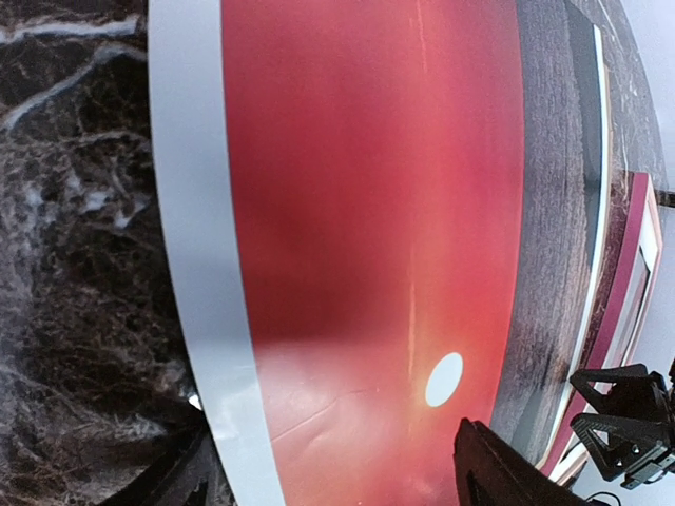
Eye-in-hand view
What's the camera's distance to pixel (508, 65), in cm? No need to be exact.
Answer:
13
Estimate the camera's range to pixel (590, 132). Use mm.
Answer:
191
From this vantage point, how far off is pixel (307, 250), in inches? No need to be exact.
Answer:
4
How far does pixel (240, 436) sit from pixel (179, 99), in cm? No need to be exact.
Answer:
9
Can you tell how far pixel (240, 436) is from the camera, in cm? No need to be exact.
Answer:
10
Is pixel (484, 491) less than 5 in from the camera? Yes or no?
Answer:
Yes
